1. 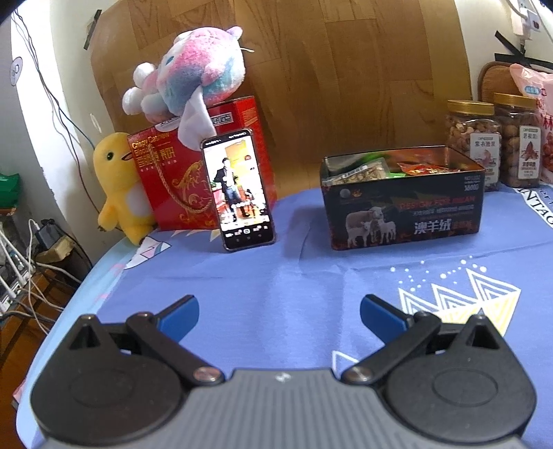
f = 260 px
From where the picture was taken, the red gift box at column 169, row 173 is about fifteen inches away.
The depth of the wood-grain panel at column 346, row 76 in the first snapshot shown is fourteen inches.
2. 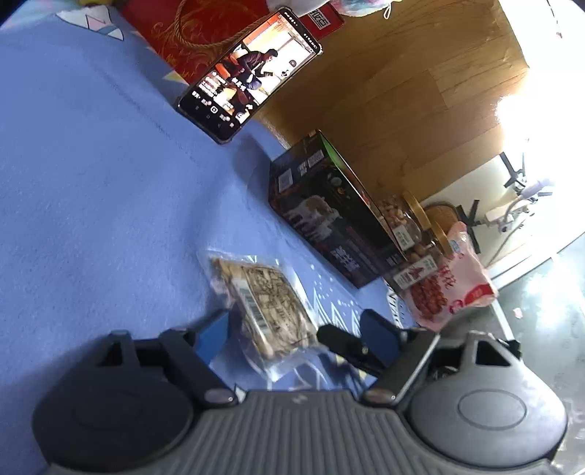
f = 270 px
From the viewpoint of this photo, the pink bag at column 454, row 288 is twenty-three inches away.
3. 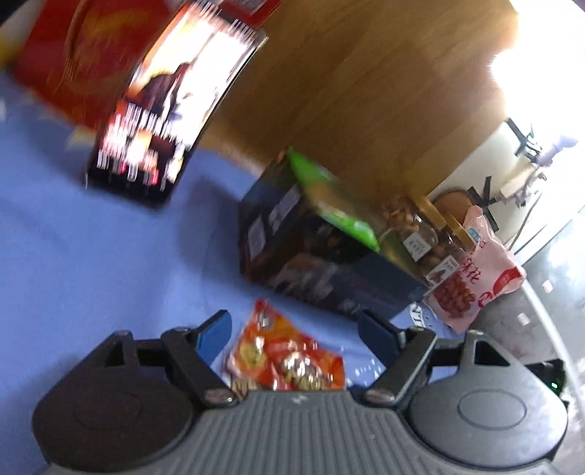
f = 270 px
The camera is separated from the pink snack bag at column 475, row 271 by nineteen inches.
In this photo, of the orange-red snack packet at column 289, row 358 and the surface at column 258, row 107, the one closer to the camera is the orange-red snack packet at column 289, row 358.
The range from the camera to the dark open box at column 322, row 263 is eight inches.
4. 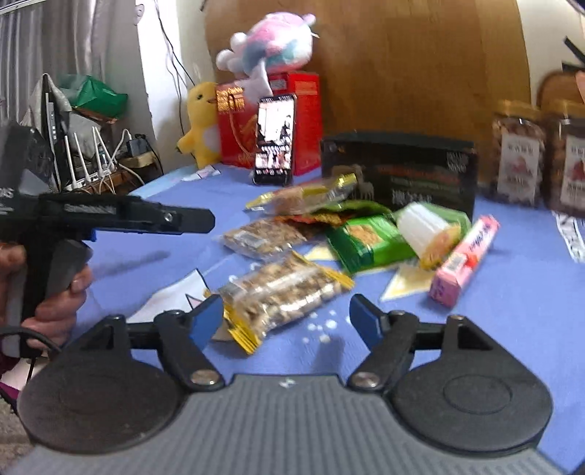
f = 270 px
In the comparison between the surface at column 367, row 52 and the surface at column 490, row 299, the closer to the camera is the surface at column 490, row 299.
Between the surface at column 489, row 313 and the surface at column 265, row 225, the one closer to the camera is the surface at column 489, row 313.
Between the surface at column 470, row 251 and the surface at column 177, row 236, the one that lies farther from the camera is the surface at column 177, row 236.
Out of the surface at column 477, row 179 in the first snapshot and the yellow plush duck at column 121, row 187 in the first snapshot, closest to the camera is the surface at column 477, row 179 in the first snapshot.
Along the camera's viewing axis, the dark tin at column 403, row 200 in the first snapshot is ten inches out.
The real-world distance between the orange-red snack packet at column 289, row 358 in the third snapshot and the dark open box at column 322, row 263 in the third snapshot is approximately three inches.
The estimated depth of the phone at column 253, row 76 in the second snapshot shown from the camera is nine inches.
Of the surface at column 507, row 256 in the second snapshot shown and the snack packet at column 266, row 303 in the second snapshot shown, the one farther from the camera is the surface at column 507, row 256 in the second snapshot shown.
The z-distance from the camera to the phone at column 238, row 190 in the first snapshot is thirteen inches.
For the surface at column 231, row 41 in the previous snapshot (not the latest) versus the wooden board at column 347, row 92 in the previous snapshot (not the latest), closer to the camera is the surface at column 231, row 41 in the previous snapshot (not the latest).
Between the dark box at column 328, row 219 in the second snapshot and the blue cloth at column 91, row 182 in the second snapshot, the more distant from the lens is the dark box.
